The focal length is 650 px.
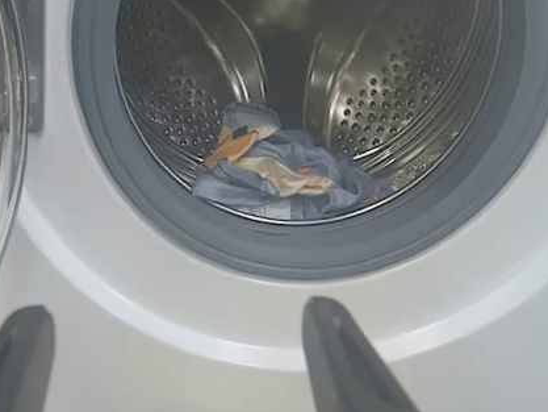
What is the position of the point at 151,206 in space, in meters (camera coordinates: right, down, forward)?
(-0.089, 0.001, 0.456)

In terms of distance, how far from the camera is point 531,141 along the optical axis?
1.476ft

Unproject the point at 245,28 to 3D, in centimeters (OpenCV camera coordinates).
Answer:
(-3.3, -19.9, 72.0)

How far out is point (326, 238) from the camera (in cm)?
50.0

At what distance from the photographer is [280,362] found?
20.03 inches

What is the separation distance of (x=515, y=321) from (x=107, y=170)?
321 millimetres

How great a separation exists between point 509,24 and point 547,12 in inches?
0.97

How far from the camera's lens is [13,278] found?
0.453 meters

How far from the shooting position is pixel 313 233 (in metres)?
0.509

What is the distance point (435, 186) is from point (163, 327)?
0.761 feet

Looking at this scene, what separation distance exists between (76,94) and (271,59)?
0.361 metres

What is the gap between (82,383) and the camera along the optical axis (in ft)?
1.653

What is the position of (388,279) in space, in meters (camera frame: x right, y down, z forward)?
(0.086, 0.057, 0.497)

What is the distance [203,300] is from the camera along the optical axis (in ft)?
1.621

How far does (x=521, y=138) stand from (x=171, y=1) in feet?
1.338

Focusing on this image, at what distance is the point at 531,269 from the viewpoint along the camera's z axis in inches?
19.24

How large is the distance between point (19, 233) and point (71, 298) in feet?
0.212

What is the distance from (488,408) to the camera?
0.530 m
